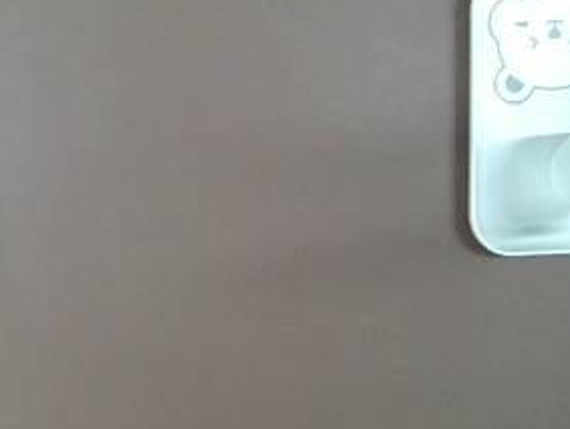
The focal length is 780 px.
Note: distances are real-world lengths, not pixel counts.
Point column 428, row 353 and point column 266, row 59 sit about 265 mm from each other.
The distance of point column 71, row 9 from point column 307, row 21 is about 177 mm.
The image puts point column 83, row 113 at a depth of 575 mm.
Of point column 5, row 37 and point column 428, row 353, the one with the larger depth is point column 428, row 353.
Measured in 3D, the distance from point column 5, row 37 to point column 21, row 321 is 217 mm.
The depth at point column 21, row 321 is 581 mm.
The camera is separated from point column 307, row 21 by 601 mm.
